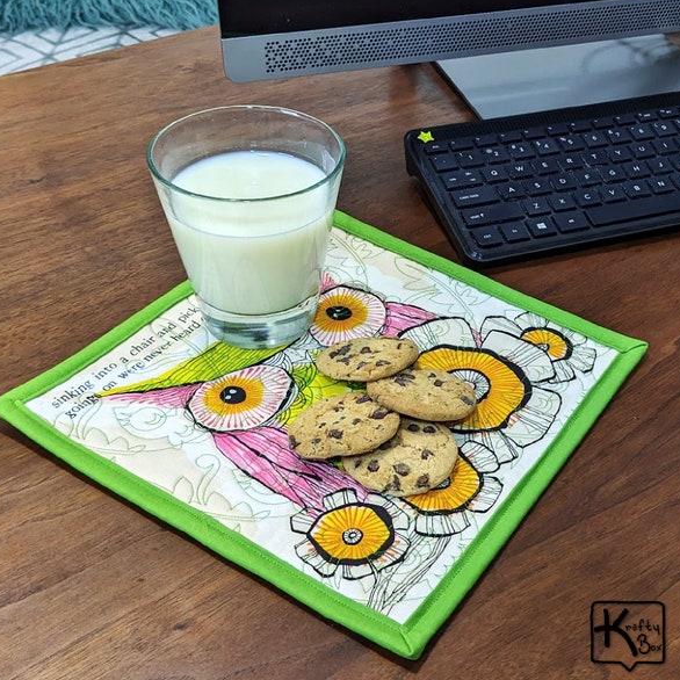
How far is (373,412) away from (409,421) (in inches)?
0.9

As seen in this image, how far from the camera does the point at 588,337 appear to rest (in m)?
0.54

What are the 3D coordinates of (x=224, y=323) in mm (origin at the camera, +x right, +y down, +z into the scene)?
(-74, -11, 537)

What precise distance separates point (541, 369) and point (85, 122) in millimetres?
483

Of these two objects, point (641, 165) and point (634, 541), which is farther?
point (641, 165)

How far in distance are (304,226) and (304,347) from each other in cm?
8

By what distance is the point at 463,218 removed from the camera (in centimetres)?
62

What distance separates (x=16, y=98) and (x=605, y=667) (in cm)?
70

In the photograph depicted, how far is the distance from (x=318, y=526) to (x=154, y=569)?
0.08 meters

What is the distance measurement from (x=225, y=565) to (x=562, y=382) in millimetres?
229

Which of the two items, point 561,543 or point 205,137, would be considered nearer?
point 561,543

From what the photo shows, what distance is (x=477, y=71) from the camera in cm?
82

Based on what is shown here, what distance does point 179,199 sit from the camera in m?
0.49

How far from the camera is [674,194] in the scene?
25.4 inches

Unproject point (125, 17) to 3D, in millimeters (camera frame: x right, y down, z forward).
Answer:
(-376, -566, 1463)

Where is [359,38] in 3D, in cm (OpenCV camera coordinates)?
(2, -25, 68)

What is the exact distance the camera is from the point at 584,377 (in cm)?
51

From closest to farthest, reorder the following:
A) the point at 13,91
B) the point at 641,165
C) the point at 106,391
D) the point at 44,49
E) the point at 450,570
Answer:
the point at 450,570, the point at 106,391, the point at 641,165, the point at 13,91, the point at 44,49

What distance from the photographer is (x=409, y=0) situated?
2.21ft

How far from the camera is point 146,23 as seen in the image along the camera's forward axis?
1.47 metres

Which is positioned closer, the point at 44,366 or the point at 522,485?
the point at 522,485

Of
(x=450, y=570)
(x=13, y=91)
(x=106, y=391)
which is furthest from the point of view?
(x=13, y=91)

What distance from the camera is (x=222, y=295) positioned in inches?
20.6
